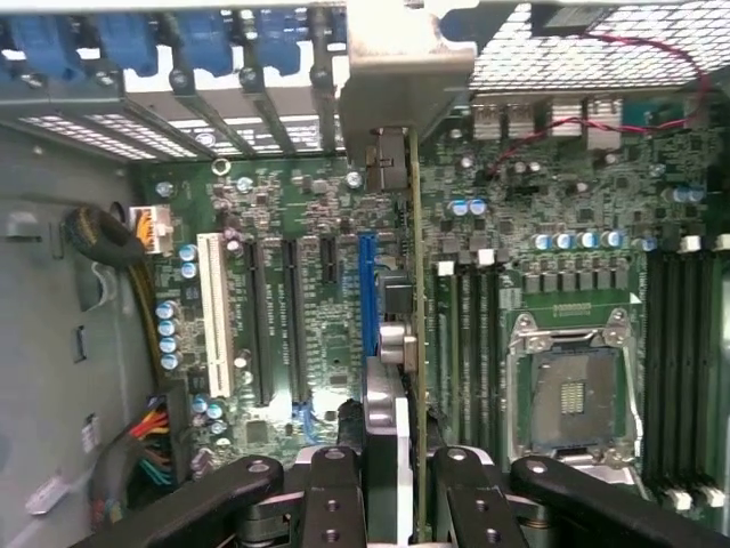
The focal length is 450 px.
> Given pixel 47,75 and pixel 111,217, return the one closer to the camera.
pixel 47,75
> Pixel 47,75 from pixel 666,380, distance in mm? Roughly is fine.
318
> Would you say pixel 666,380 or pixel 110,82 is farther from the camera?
pixel 666,380
